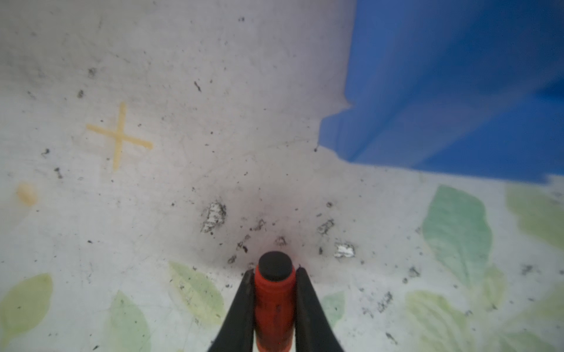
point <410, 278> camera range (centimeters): 10.2
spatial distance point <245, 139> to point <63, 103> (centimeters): 8.9
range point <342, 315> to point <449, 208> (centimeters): 7.5
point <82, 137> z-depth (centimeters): 9.7
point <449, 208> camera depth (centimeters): 9.5
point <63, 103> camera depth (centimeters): 9.5
